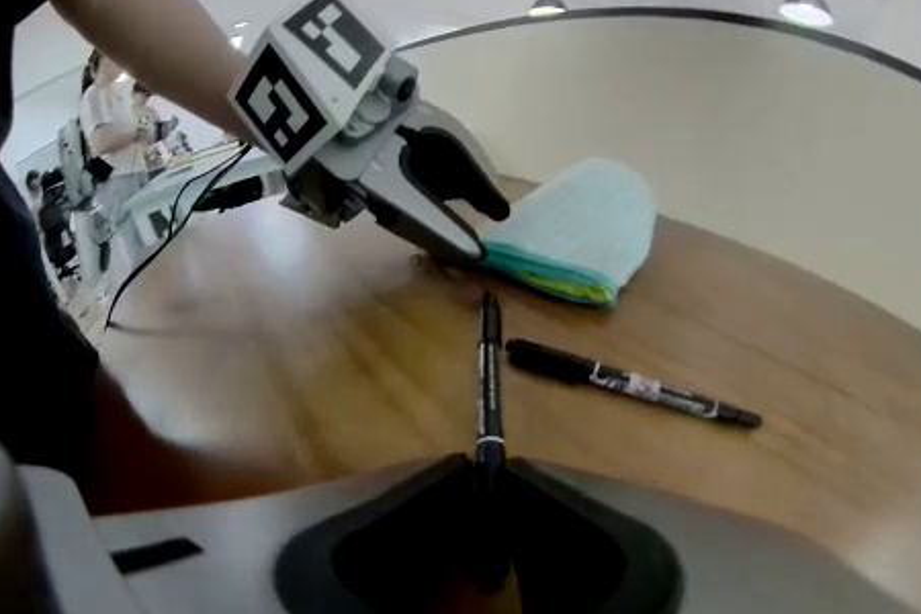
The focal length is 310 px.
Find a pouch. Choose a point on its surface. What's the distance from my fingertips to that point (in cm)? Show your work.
Where the fingertips would meet: pixel (474, 447), depth ≈ 10.7 cm
Pouch: pixel (582, 234), depth ≈ 24.1 cm
Ahead = object depth - fingertip depth = 24.1 - 10.7 = 13.4 cm
Right of the fingertips ≈ 7.9 cm
Down from the fingertips ≈ -10.8 cm
Straight-line distance = √(ahead² + right² + down²) = √(13.4² + 7.9² + (-10.8)²) = 18.9 cm
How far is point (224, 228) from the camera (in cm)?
37.0
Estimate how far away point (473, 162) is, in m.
0.229
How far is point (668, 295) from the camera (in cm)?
22.4
